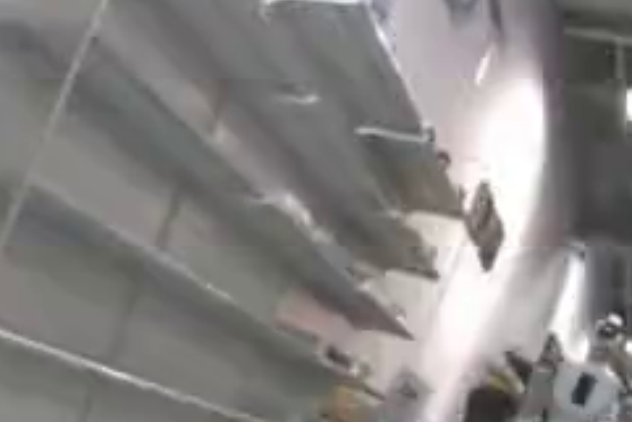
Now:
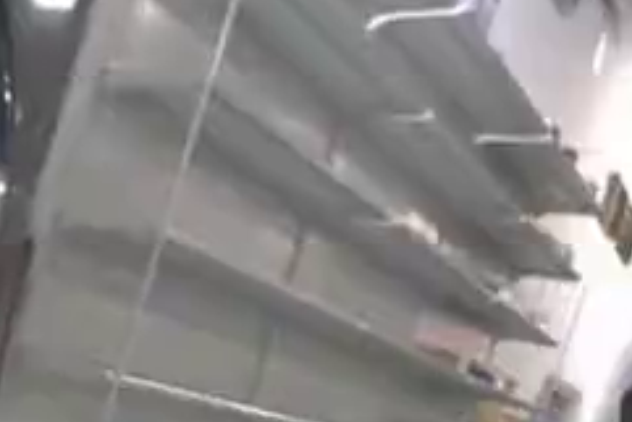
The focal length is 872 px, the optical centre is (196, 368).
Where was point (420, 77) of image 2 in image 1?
[309, 61]
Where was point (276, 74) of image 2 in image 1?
[166, 36]
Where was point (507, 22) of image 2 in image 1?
[400, 20]
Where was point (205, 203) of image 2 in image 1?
[81, 156]
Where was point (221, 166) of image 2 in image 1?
[100, 120]
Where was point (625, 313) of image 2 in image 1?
[479, 316]
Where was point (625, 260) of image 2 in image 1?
[485, 266]
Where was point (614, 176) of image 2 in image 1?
[484, 185]
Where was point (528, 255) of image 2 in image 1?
[394, 250]
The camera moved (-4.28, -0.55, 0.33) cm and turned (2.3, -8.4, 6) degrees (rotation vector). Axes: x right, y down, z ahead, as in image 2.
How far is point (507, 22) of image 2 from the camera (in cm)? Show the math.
Same point in image 1: (400, 20)
Lens distortion: small
Without the rotation = (400, 20) rotated by (-2.3, 8.4, -6) degrees = (498, 19)
Shift in x = 498 - 507 = -9 px, too small to triangulate
Depth by eye ≈ 362.1 cm
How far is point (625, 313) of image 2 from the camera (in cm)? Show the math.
Same point in image 1: (479, 316)
Lens distortion: small
Without the rotation = (479, 316) rotated by (-2.3, 8.4, -6) degrees = (622, 311)
Shift in x = 622 - 625 = -3 px, too small to triangulate
Depth by eye ≈ 608.2 cm
